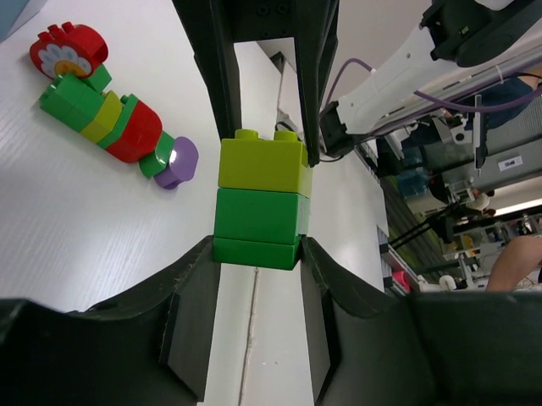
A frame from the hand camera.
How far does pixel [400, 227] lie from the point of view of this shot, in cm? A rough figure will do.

418 centimeters

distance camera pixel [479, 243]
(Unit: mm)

4721 millimeters

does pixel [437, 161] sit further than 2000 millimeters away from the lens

yes

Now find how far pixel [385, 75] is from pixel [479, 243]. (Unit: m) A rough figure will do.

5.13 meters

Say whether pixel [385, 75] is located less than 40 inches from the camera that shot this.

yes

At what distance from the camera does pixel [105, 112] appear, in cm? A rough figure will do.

33 centimeters

